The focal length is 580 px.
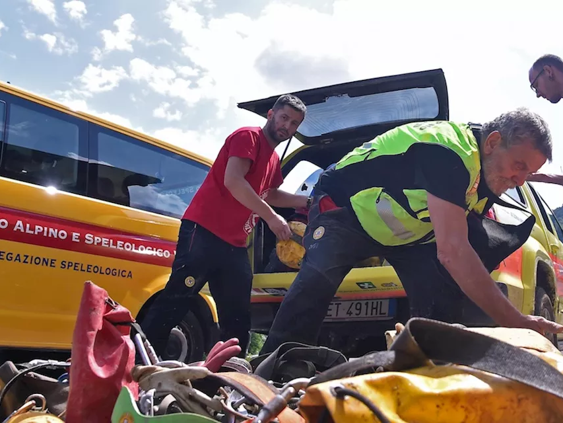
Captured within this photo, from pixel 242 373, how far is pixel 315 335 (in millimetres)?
1188

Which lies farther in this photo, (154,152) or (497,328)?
(154,152)

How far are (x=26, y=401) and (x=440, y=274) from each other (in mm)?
1693

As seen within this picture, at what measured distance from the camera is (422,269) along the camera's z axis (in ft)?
8.35

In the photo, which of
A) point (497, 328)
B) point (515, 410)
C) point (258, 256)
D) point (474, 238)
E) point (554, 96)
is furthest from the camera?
point (258, 256)

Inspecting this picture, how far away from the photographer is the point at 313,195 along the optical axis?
2.70 meters

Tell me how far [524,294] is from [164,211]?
8.50ft

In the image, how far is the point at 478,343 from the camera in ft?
3.08

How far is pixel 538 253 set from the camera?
3.74 m

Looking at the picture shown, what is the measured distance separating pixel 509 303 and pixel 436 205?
0.43 metres

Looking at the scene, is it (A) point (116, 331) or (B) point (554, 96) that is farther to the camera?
(B) point (554, 96)

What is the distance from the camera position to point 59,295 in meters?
3.62

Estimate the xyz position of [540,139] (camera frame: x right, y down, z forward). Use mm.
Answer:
(953, -264, 2060)

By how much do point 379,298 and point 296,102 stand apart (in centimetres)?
127

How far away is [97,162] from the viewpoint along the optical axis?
3.98 metres

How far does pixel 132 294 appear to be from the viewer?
13.3 ft

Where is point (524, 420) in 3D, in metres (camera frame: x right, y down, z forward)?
(0.37, 0.31, 0.85)

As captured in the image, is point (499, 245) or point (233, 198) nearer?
point (499, 245)

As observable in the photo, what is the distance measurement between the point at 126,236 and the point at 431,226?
7.57ft

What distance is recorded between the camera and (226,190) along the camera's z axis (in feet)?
11.0

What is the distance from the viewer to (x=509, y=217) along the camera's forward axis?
11.8ft

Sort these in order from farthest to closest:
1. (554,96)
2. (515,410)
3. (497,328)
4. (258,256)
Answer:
(258,256) > (554,96) > (497,328) > (515,410)

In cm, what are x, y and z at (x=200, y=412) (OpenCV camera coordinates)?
(-14, 35, 103)
